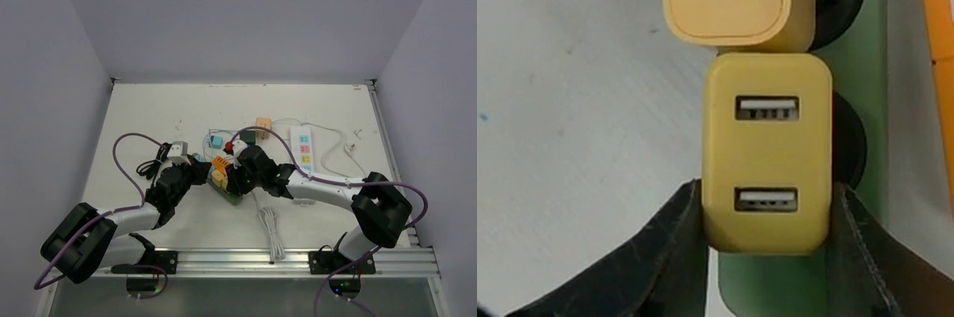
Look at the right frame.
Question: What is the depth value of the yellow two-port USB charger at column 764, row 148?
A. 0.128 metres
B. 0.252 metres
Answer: A.

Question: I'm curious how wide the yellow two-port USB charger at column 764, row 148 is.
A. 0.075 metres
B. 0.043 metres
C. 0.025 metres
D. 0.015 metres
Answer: C.

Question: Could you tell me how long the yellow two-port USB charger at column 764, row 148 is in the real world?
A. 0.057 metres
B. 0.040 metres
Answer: B.

